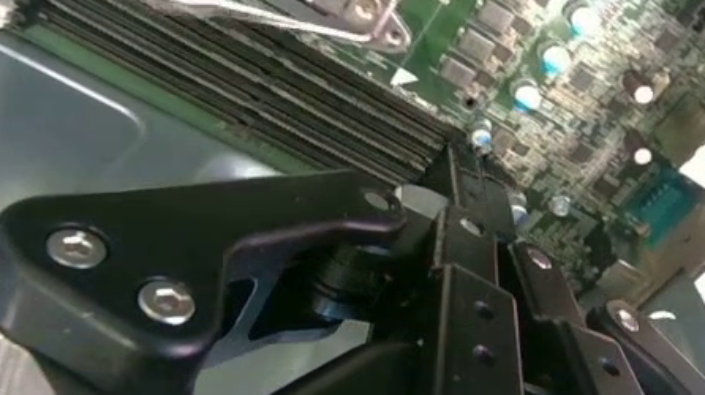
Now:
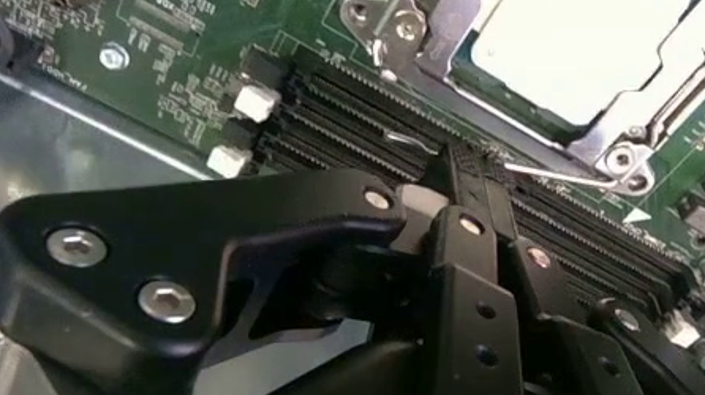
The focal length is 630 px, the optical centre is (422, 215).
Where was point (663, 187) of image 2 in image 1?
[420, 44]
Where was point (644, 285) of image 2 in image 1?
[421, 150]
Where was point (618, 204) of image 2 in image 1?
[382, 64]
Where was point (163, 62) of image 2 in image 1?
out of view
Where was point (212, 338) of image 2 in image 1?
on the gripper
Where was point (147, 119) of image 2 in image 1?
out of view
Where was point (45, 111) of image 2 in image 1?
out of view
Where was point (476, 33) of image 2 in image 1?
out of view
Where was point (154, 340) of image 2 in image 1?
on the gripper
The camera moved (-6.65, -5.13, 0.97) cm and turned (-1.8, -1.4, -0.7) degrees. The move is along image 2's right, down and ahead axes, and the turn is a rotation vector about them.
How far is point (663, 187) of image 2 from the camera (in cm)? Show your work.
Same point in image 1: (420, 44)
Lens distortion: small
Corrected for the turn = (420, 44) rotated by (1.8, 1.4, 0.7) degrees = (438, 23)
Parallax in x = 438 − 663 = -225 px
Pixels from centre = 438 − 422 = 16 px
Depth = (focal length × move right − pixels from centre × move ahead) ÷ parallax = (630 × (-6.65) − 16 × 0.97) ÷ (-225) = (-4189.5 − 15.52) ÷ (-225) = -4205.02 ÷ (-225) = 18.7 cm
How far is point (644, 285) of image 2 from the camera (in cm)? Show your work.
Same point in image 1: (421, 150)
Lens distortion: small
Corrected for the turn = (421, 150) rotated by (1.8, 1.4, 0.7) degrees = (437, 130)
Parallax in x = 437 − 644 = -207 px
Pixels from centre = 437 − 422 = 15 px
Depth = (focal length × move right − pixels from centre × move ahead) ÷ parallax = (630 × (-6.65) − 15 × 0.97) ÷ (-207) = (-4189.5 − 14.55) ÷ (-207) = -4204.05 ÷ (-207) = 20.3 cm
